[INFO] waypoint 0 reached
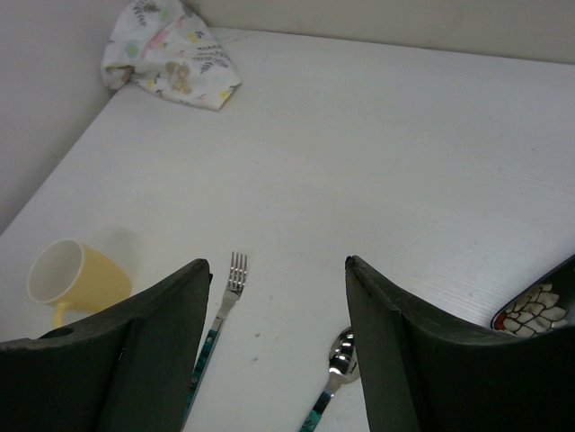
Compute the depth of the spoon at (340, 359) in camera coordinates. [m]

0.364

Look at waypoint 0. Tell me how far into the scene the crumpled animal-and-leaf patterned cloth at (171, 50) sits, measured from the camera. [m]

0.660

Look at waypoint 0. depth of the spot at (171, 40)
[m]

0.667

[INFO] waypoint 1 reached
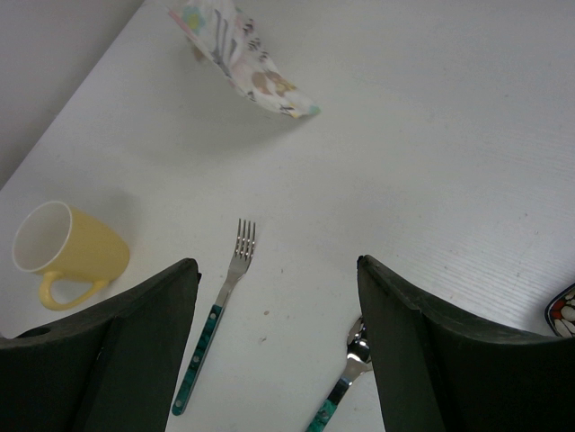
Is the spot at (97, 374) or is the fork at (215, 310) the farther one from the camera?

fork at (215, 310)

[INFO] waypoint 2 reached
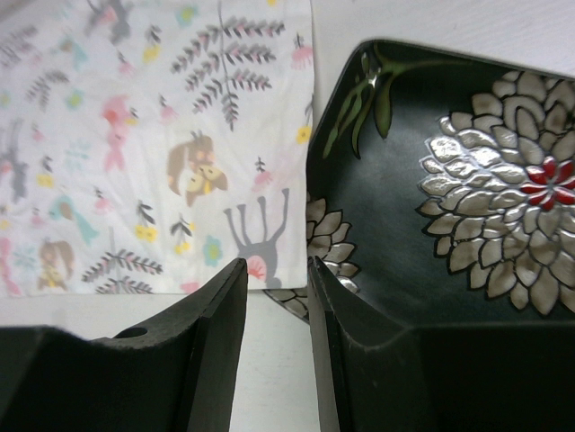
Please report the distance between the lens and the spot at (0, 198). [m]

0.450

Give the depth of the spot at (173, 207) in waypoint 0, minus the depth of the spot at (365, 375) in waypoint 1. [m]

0.220

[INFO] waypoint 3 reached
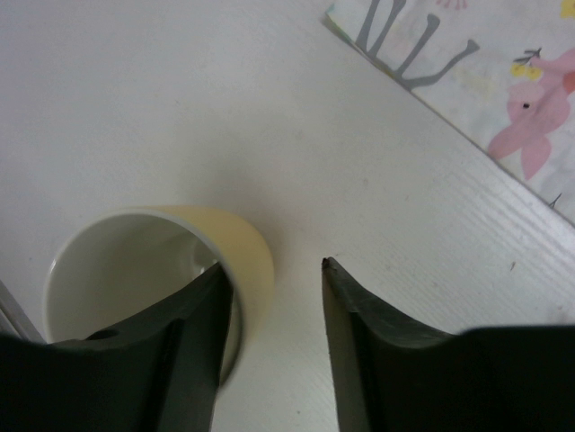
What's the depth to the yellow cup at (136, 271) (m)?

0.175

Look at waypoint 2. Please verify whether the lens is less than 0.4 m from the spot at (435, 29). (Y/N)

Y

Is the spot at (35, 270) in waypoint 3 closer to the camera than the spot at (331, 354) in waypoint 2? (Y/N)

N

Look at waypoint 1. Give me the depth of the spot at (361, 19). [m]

0.481

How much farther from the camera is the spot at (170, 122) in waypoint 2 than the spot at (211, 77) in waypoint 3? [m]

0.098

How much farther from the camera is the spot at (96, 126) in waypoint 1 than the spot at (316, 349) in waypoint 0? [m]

0.184

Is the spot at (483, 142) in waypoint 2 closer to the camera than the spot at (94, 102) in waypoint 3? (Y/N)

Y

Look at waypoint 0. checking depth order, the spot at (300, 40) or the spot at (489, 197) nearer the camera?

spot at (489, 197)

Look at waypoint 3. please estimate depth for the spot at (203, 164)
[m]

0.235

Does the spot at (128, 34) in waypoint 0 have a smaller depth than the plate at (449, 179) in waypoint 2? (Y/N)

N

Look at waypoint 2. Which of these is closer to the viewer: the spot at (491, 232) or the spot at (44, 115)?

spot at (491, 232)

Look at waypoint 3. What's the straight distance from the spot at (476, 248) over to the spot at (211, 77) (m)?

0.192

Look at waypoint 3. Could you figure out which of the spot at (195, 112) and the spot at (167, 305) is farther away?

spot at (195, 112)

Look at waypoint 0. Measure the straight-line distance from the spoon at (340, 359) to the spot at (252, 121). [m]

0.383

